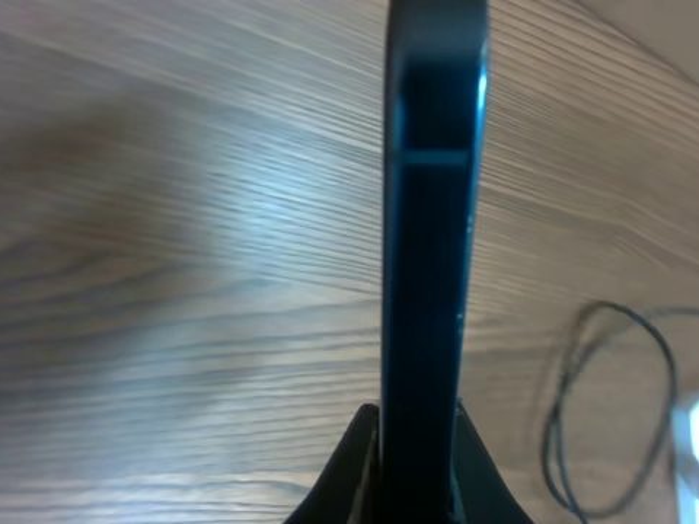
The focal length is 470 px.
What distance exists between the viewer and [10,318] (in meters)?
0.241

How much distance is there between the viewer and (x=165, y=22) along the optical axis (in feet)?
0.820

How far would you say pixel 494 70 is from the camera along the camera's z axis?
1.085 feet

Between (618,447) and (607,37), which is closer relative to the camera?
(607,37)

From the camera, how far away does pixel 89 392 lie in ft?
0.844

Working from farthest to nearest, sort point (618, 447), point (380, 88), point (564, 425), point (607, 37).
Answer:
point (618, 447) > point (564, 425) > point (607, 37) > point (380, 88)

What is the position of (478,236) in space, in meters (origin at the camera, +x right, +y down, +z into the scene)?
(0.096, -0.019, 0.342)

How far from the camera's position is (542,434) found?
0.394 m

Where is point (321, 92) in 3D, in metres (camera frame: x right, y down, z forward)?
(-0.016, -0.101, 0.285)

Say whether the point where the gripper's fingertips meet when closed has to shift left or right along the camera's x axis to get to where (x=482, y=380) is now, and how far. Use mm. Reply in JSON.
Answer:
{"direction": "right", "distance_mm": 96}

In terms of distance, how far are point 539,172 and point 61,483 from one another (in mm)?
364

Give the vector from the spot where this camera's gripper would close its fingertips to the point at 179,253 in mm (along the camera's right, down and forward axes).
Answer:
(-99, -38, 171)

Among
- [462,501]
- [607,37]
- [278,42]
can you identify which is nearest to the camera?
[462,501]

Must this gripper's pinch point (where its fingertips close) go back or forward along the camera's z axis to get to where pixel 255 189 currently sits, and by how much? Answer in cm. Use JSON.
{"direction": "forward", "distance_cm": 18.2}

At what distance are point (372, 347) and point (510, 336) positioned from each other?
0.122 meters

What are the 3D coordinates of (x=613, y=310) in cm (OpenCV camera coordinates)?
(24.3, 4.5, 41.2)

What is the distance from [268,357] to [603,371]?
12.32 inches

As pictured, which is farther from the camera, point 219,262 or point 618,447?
point 618,447

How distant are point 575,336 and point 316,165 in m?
0.272

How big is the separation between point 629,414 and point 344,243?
1.153 ft

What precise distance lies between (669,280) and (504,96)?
26.7cm

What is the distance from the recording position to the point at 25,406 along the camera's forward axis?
247 mm

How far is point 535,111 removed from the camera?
0.349 meters

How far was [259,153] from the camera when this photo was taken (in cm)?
27.6

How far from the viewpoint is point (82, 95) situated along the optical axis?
0.790 ft

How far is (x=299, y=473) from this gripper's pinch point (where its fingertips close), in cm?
24.1

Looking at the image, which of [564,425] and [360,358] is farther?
[564,425]
